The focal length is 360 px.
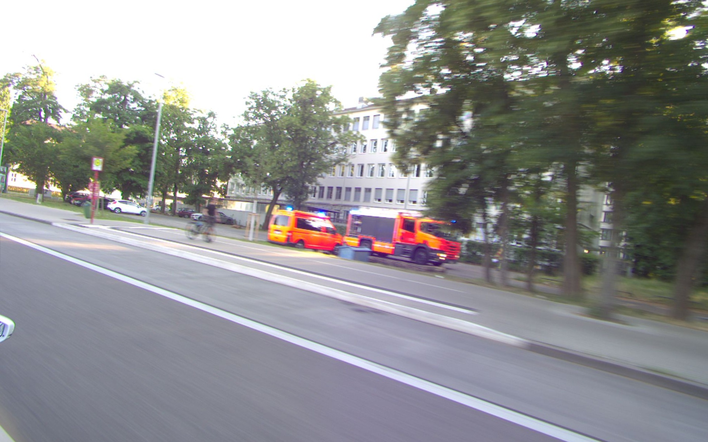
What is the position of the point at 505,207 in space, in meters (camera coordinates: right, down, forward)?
(5.13, -0.77, 12.47)

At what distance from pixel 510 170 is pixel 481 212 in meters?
2.22

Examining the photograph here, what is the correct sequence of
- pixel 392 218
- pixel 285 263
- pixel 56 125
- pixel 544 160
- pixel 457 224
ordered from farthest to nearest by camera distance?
pixel 56 125
pixel 392 218
pixel 457 224
pixel 285 263
pixel 544 160

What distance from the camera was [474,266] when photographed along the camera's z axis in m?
27.5

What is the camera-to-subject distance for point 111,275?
7.26m

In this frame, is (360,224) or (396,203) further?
(396,203)

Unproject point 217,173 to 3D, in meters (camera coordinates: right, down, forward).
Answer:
(-21.66, -8.65, 56.92)

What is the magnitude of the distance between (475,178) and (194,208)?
57.1m

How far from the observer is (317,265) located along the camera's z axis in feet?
38.7

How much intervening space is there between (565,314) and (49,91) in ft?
191

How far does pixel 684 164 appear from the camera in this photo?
262 inches

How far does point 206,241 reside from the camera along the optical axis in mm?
14821

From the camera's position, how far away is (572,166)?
7.96 metres

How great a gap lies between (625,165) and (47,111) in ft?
196

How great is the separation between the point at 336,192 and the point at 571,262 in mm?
42671

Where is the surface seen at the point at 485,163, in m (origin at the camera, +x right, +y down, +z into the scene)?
(4.78, -2.38, 13.44)

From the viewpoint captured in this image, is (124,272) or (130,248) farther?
(130,248)

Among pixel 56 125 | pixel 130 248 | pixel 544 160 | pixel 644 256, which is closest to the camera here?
pixel 544 160

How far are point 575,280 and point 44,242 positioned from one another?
16507 mm

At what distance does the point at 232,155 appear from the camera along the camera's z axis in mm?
40532

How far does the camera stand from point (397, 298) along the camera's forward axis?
8135 millimetres

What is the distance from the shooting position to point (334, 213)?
53.5m

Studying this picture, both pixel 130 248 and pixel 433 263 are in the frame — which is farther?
pixel 433 263
